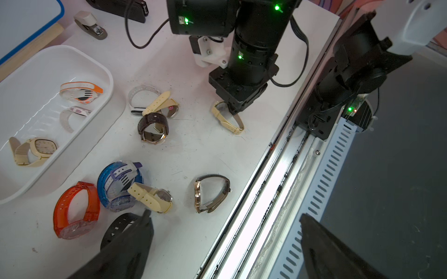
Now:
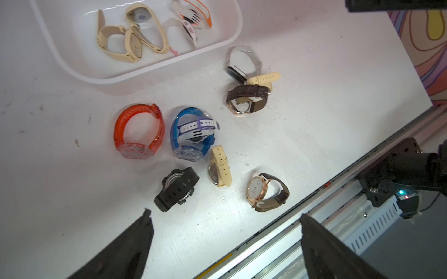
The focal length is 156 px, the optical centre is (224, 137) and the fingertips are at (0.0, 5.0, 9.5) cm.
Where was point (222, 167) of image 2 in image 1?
[144, 199]
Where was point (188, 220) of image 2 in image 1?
[153, 256]
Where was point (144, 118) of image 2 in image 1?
[81, 196]
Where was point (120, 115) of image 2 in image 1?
[56, 206]
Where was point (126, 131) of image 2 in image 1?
[70, 216]
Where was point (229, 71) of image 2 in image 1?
[134, 113]
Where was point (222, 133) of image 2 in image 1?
[152, 166]
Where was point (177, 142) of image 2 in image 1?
[106, 200]
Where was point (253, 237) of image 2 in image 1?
[222, 235]
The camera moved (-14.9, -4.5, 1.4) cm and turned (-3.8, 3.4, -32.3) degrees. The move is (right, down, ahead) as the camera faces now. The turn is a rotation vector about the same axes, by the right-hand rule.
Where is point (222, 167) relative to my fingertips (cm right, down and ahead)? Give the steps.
Same point in image 1: (144, 199)
Lens distortion: small
Corrected for the turn = (144, 199) rotated by (3.8, -3.4, 32.3) degrees = (115, 134)
Shift in x = 115 - 222 = -107 px
Pixels from centre = 115 - 224 = -109 px
Depth = (focal length * move right - pixels from centre * move ahead) / shift = (156 * (-14.9) - (-109) * 1.4) / (-107) = (-2324.4 - (-152.6)) / (-107) = -2171.8 / (-107) = 20.3 cm
Right of the camera ≈ -0.2 cm
Down from the camera ≈ 3.7 cm
Offset = (right, down, depth) - fingertips = (-0.2, 3.7, 20.3) - (0.0, 5.0, 9.5) = (-0.2, -1.3, 10.8) cm
Between the fingers? no
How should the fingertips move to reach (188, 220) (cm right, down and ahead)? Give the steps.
Same point in image 1: (153, 256)
Lens distortion: small
Corrected for the turn = (153, 256) rotated by (3.8, -3.4, 32.3) degrees = (94, 187)
Shift in x = 94 - 188 = -94 px
Pixels from centre = 94 - 224 = -130 px
Depth = (focal length * move right - pixels from centre * move ahead) / shift = (156 * (-14.9) - (-130) * 1.4) / (-94) = (-2324.4 - (-182)) / (-94) = -2142.4 / (-94) = 22.8 cm
Right of the camera ≈ -5.2 cm
Down from the camera ≈ 11.4 cm
Offset = (right, down, depth) - fingertips = (-5.2, 11.4, 22.8) - (0.0, 5.0, 9.5) = (-5.2, 6.4, 13.3) cm
Between the fingers? no
